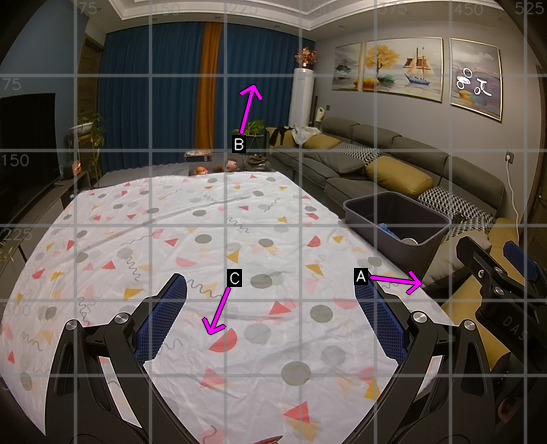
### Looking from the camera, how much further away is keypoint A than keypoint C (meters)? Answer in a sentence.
Relative to keypoint C, keypoint A is further back by 0.240 m.

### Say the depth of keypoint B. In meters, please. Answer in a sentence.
Seen from the camera, keypoint B lies at a depth of 2.903 m.

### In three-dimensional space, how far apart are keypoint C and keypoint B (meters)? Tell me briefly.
Straight-line distance, keypoint C to keypoint B: 3.527 m.

